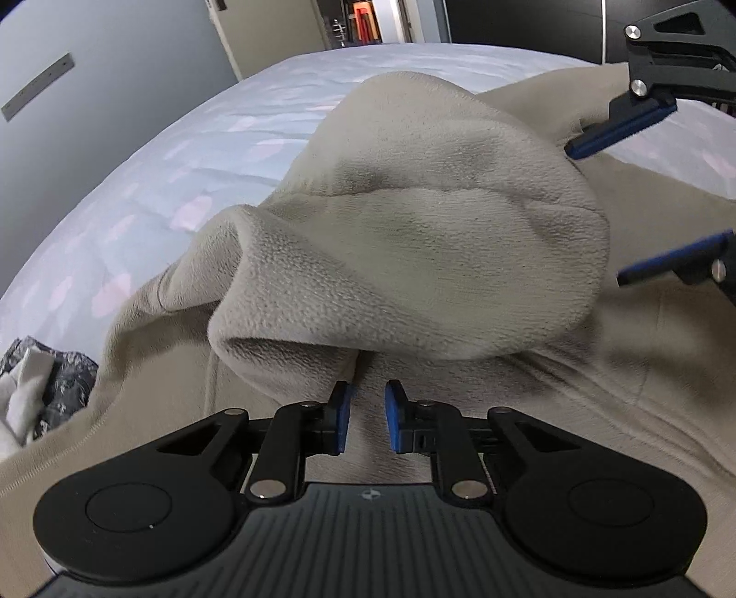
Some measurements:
* **3D distance between the spot at pixel (165, 54) and the spot at pixel (221, 181):** 1.50 metres
* **the spot at pixel (240, 109) range from camera:** 0.62 metres
* **the bed @ (193, 152) depth:** 0.51 metres
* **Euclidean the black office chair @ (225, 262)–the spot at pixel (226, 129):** Not in the image
